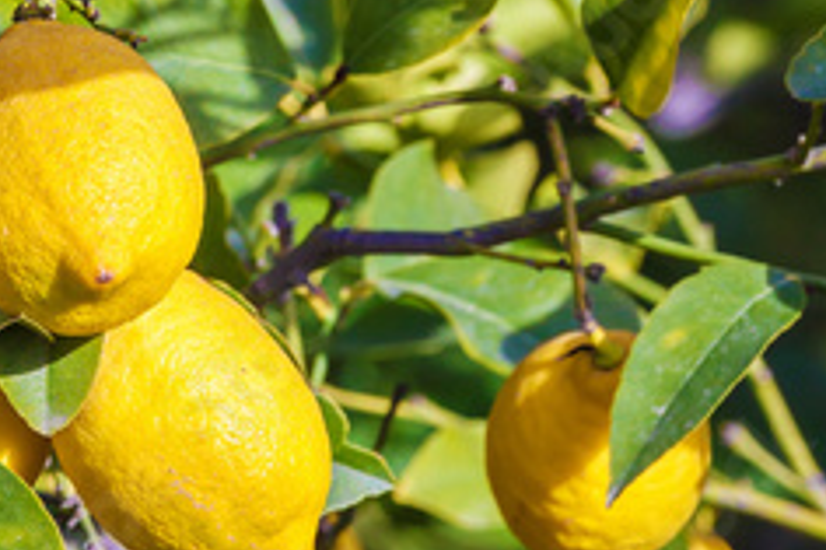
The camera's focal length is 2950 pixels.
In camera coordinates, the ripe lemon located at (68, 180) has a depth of 663 mm.
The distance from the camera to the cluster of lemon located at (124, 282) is 679 mm.
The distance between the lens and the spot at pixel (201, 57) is 845 mm.
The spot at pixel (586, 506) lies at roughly 802 mm from the camera.
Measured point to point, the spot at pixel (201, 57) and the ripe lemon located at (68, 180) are 191 mm apart.
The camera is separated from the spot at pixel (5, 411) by 727 mm.
